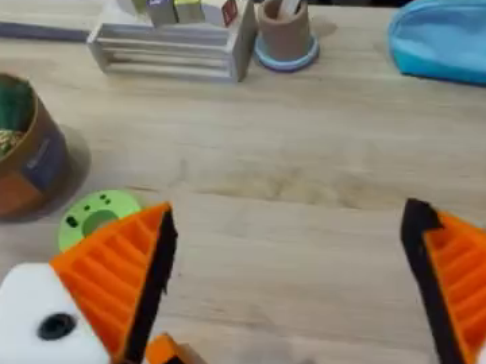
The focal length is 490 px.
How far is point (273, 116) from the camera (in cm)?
57.8
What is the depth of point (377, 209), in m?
0.503
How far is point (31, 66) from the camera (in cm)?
65.6
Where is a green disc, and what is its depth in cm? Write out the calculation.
Pixel: (105, 206)
Edge pixels: (59, 232), (128, 194)
Size in the image = √((128 − 59)² + (232 − 194)²) = 79 px
Physical size ≈ 7.8 cm
Distance from the camera = focal length × physical size / size in the image = 490 × 7.8 / 79 = 48.4 cm
